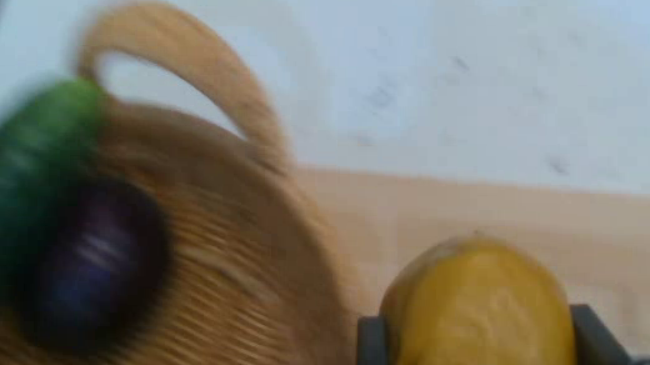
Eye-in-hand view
<question>If the image were rotated 180 degrees, which side of the long green cucumber would the yellow fruit located at (x=480, y=331) be on, left or right?</question>
<answer>Left.</answer>
<question>A curtain drawn across the picture starting from the left side would cover which first, the yellow fruit located at (x=480, y=331) or the long green cucumber?</question>
<answer>The long green cucumber.</answer>
<question>Would a line sliding down from the top of the photo reach the yellow fruit located at (x=480, y=331) before the long green cucumber?</question>
<answer>No.</answer>
